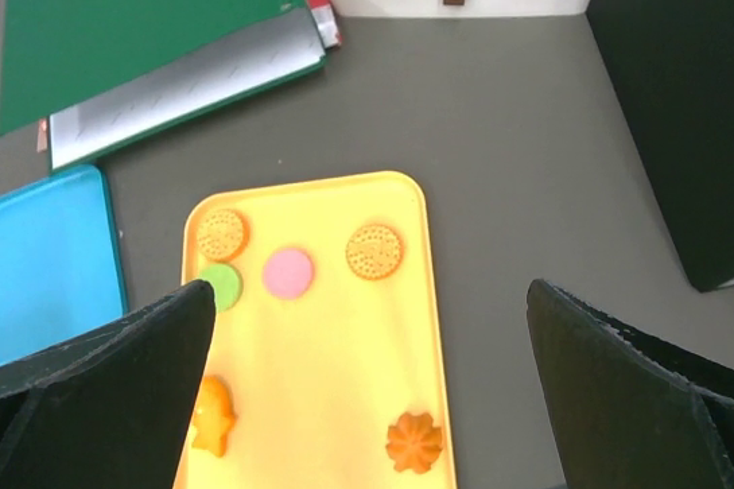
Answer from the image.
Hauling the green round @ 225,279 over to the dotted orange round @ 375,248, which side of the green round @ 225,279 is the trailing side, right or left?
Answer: left
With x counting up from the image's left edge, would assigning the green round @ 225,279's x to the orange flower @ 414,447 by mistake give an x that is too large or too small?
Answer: too small
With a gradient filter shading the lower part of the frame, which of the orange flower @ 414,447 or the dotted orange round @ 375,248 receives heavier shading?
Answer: the orange flower
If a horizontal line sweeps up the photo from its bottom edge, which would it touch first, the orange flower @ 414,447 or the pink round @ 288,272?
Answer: the orange flower
